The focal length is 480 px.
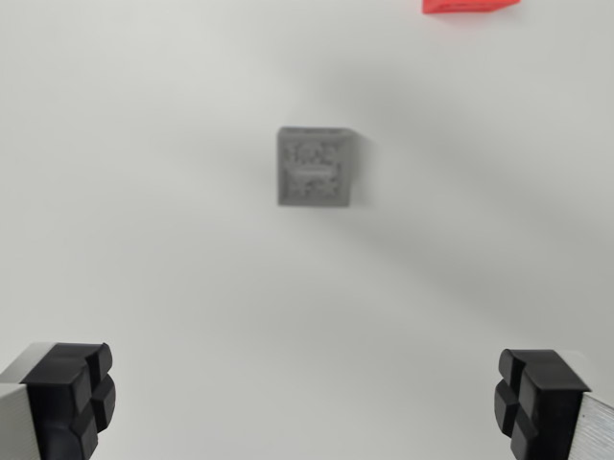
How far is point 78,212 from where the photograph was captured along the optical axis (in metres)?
0.418

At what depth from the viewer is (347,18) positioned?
1.225 feet

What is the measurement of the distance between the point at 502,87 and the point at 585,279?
0.185 metres

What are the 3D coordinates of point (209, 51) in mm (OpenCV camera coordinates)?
(-82, -141, 381)

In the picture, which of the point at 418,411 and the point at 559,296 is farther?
the point at 418,411

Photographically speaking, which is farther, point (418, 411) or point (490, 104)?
point (418, 411)

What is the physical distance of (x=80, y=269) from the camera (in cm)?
43.3

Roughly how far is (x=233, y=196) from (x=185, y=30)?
0.135m

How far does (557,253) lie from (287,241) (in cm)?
23.4

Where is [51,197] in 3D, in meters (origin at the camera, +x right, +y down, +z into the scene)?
(-0.223, -0.029, 0.415)

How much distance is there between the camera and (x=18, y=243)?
0.427 metres

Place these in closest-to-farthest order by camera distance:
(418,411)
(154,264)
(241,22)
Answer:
1. (241,22)
2. (154,264)
3. (418,411)

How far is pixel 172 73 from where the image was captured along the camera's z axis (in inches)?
15.20

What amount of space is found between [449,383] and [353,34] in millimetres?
322

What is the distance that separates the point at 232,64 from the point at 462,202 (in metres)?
0.220

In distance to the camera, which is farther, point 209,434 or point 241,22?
point 209,434

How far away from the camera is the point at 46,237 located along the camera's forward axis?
1.394 ft

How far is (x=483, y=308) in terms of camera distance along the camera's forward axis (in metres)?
0.438

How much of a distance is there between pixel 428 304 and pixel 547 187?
14.1 cm

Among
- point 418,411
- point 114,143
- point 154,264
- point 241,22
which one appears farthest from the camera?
point 418,411

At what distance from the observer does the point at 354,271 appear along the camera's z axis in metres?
0.430

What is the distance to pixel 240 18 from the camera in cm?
37.4

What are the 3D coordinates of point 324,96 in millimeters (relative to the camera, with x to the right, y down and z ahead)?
(8, -108, 390)
